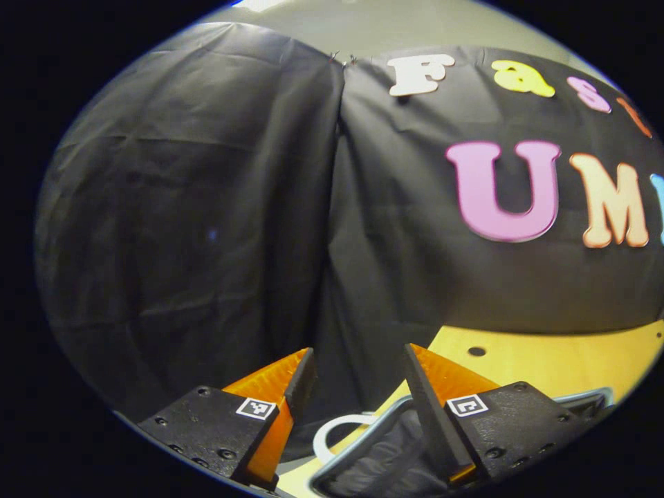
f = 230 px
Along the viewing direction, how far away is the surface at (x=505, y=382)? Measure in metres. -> 0.297
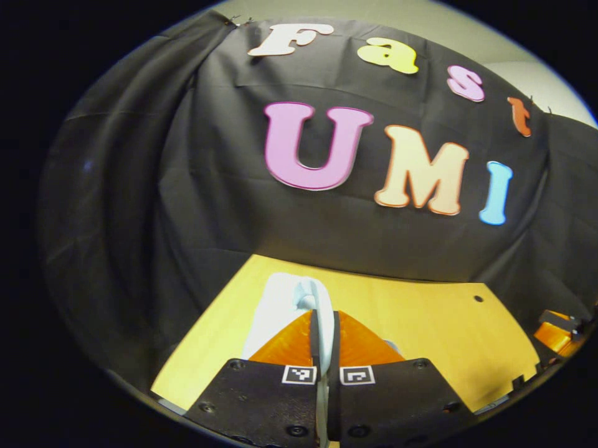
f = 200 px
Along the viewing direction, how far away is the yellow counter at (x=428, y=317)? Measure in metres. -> 0.486
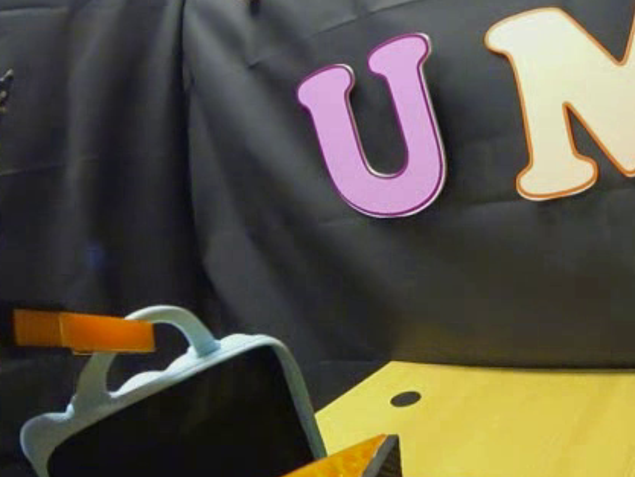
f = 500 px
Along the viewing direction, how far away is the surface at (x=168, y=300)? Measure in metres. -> 1.074
